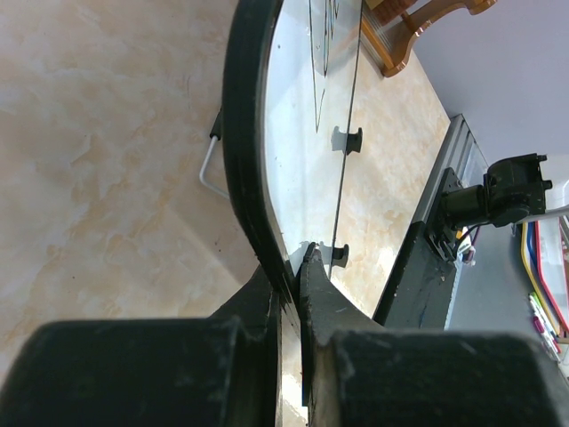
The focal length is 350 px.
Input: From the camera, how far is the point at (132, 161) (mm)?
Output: ~250 mm
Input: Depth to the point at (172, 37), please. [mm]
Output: ~297 mm
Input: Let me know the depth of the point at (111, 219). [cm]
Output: ~23.1 cm
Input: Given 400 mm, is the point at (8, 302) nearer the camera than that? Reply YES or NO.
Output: YES
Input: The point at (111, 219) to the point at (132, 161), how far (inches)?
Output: ~1.8 in
